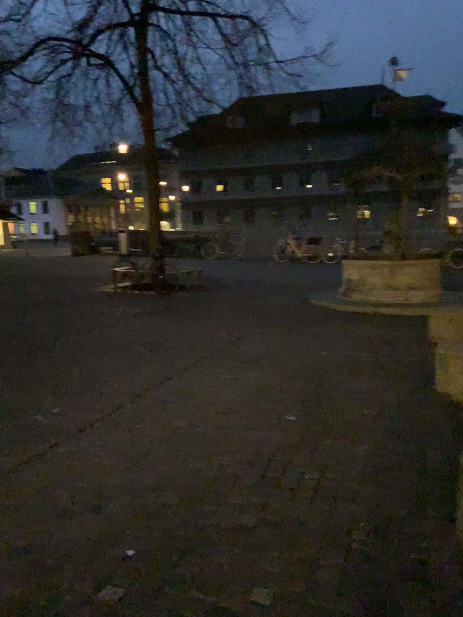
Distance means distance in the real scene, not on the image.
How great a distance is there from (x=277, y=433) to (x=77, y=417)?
1.43m

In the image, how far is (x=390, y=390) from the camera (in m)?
4.22

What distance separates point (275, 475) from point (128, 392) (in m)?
1.78

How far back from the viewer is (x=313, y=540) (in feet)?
7.14

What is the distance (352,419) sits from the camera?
359cm

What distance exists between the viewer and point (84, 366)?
490 centimetres

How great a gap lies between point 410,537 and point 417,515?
194mm

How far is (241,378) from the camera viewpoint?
4.62 meters

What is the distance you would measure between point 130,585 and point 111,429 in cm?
158

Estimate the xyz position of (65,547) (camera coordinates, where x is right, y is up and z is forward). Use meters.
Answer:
(-0.69, -1.03, 2.12)

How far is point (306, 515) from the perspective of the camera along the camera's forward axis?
2.36 metres

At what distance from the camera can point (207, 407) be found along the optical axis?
152 inches

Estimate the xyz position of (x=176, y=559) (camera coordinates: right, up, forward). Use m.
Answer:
(-0.22, -1.04, 2.05)

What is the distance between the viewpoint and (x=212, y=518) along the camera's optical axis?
2342 millimetres

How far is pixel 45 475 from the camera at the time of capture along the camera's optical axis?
9.02 ft

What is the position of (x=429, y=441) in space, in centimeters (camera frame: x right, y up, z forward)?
(127, -89, 322)

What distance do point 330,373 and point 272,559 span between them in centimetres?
281
